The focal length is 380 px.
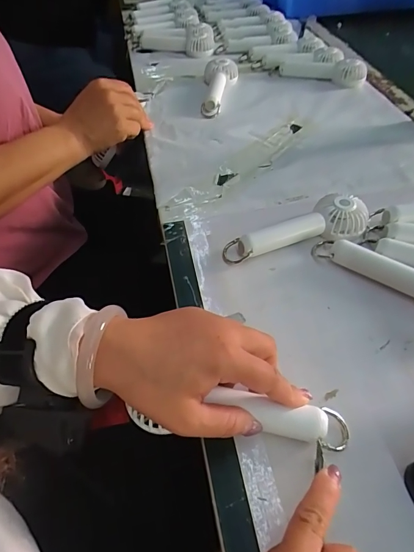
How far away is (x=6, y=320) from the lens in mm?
270

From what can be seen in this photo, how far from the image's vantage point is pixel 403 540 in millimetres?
245

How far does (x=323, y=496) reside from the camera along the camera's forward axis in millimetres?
227

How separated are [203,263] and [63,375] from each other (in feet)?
0.634

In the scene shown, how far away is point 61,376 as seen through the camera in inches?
9.65

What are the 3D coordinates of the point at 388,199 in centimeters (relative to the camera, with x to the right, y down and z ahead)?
(22.2, -9.3, 46.8)

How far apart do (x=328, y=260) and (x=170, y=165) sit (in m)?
0.245

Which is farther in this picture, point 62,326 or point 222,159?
point 222,159

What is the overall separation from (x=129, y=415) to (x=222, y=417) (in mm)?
74

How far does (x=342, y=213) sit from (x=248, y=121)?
261 millimetres

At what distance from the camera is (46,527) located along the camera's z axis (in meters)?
0.277

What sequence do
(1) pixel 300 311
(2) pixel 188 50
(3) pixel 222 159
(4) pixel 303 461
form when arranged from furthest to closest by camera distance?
(2) pixel 188 50 → (3) pixel 222 159 → (1) pixel 300 311 → (4) pixel 303 461

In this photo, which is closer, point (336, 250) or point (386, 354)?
point (386, 354)

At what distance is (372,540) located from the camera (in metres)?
0.244

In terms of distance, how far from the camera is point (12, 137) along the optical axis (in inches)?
17.83

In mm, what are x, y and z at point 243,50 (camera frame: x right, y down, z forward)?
(74, -451, 767)

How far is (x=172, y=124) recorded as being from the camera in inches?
23.02

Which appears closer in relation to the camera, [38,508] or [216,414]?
[216,414]

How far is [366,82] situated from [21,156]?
58.3 centimetres

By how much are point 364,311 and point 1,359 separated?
30.5 centimetres

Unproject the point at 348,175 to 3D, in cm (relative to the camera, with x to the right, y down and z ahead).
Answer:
(18.3, -13.0, 49.6)

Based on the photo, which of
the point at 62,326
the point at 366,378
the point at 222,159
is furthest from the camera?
the point at 222,159

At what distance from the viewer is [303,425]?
27.1 cm
